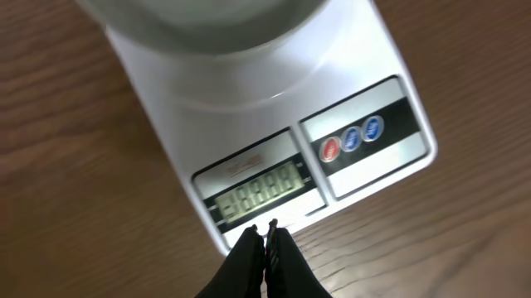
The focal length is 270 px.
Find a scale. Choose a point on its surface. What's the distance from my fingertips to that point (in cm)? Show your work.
Where the fingertips would meet: pixel (264, 244), depth ~ 9.5 cm
Scale: pixel (250, 112), depth ~ 16.0 cm
Ahead = object depth - fingertip depth = 16.0 - 9.5 = 6.5 cm
Right of the fingertips ~ -0.9 cm
Down from the fingertips ~ -5.6 cm
Straight-line distance = sqrt(ahead**2 + right**2 + down**2) = sqrt(6.5**2 + (-0.9)**2 + (-5.6)**2) = 8.6 cm
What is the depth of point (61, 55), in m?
0.183
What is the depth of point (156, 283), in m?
0.181
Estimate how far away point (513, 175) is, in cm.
18.3
